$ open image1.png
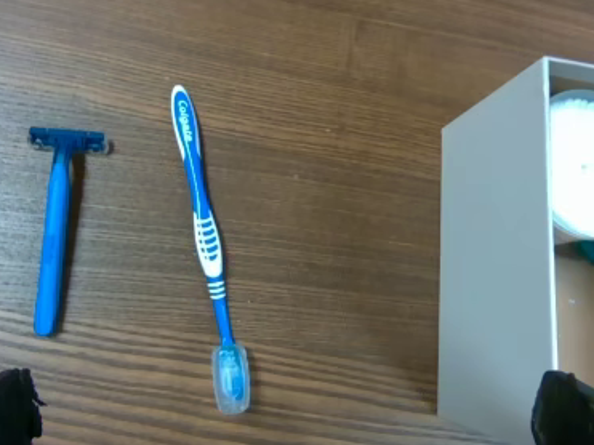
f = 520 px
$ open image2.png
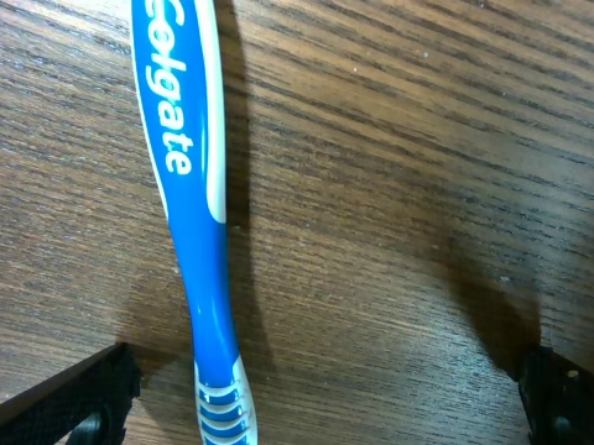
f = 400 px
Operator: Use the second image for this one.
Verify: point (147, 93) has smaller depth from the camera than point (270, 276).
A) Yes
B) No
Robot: A)
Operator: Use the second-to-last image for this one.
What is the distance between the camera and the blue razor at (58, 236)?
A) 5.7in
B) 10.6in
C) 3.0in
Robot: B)
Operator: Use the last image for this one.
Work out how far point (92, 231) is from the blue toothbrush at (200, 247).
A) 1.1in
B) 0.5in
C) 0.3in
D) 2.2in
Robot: A)
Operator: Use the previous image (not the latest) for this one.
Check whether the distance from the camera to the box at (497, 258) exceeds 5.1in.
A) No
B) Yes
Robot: B)
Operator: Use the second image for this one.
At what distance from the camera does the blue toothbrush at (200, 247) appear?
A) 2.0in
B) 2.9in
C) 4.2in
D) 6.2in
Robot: B)
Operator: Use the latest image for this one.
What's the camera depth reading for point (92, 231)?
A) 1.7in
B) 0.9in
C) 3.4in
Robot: C)
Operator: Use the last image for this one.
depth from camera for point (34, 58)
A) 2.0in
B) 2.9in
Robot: B)
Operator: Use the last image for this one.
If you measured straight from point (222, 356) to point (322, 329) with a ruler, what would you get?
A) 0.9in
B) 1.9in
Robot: A)
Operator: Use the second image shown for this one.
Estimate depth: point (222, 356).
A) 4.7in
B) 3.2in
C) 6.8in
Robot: B)
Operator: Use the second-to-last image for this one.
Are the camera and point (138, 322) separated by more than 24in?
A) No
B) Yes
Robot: A)
